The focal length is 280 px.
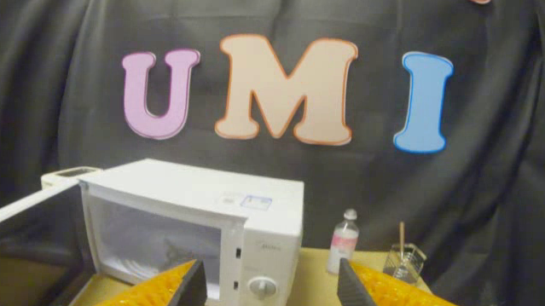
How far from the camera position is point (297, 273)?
62.9cm

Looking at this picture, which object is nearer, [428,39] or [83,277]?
[83,277]

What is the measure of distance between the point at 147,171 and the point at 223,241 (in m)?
0.288

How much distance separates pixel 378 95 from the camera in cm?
68.1

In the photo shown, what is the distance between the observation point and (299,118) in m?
0.720

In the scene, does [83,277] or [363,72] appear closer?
[83,277]

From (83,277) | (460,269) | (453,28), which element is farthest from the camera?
(460,269)

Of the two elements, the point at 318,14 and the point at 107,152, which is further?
the point at 107,152

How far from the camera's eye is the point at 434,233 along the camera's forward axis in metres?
0.722

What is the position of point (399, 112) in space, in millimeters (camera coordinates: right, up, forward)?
(344, 122, 679)

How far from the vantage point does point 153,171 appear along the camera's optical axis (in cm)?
58.6

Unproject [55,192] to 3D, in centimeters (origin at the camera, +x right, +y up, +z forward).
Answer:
(-36.0, -7.5, 34.8)

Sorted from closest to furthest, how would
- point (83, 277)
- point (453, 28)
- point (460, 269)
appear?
1. point (83, 277)
2. point (453, 28)
3. point (460, 269)

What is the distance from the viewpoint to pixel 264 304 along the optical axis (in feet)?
1.271

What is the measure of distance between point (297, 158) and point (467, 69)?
23.53 inches

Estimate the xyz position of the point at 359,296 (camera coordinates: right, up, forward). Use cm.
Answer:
(4.0, -7.5, 10.6)

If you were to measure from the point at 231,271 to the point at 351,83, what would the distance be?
58.3 cm

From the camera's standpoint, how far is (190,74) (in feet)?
2.446

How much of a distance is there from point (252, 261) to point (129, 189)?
0.823 feet

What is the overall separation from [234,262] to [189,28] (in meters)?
0.731

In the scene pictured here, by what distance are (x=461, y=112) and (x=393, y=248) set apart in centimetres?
47.9

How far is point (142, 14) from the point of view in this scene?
742 millimetres

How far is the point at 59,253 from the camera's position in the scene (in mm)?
339
